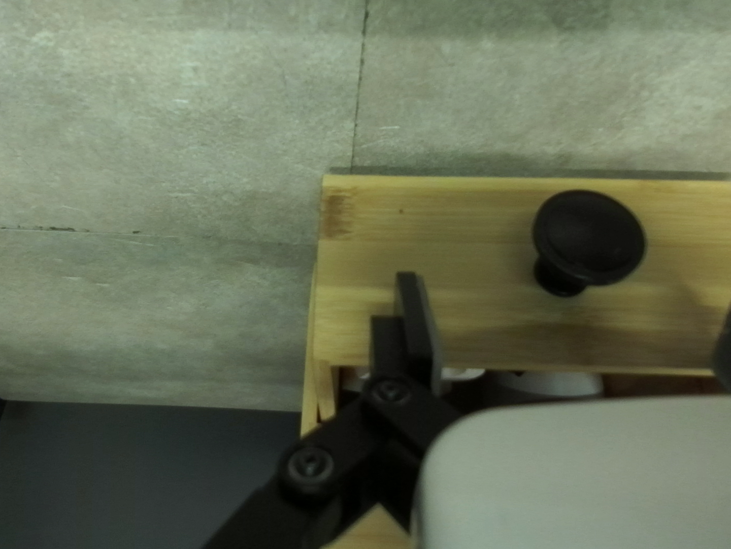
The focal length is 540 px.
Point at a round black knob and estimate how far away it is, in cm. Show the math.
Position in the image: (589, 239)
Opposite edges: (534, 245), (645, 239)
Span in the image = sqrt((645 - 534)^2 + (245 - 239)^2) = 111 px
True span: about 3.3 cm
Depth = focal length * true span / span in the image = 540 * 3.3 / 111 = 16.1 cm
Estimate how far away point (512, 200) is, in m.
0.191
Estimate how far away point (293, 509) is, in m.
0.092
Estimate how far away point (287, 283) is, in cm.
28.8
